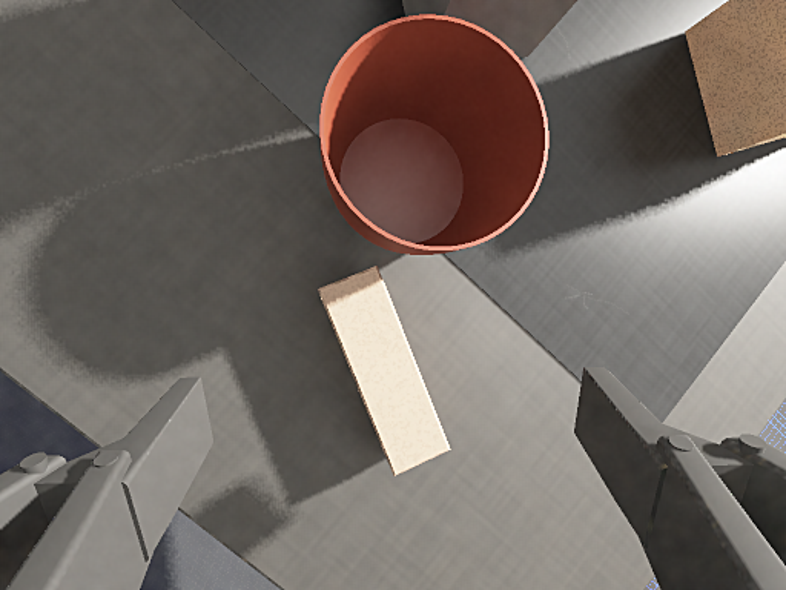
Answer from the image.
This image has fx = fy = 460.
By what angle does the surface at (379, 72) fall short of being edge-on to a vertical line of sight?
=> 5°
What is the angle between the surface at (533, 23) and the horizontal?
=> 90°
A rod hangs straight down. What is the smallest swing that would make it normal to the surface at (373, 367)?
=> 0°
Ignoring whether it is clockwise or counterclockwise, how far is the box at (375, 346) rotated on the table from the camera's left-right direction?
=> 68°
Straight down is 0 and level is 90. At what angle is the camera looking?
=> 9°
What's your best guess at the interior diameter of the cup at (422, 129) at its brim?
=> 2.5 in
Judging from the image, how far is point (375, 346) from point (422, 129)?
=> 3.5 in
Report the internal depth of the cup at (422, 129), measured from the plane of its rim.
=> 2.2 in
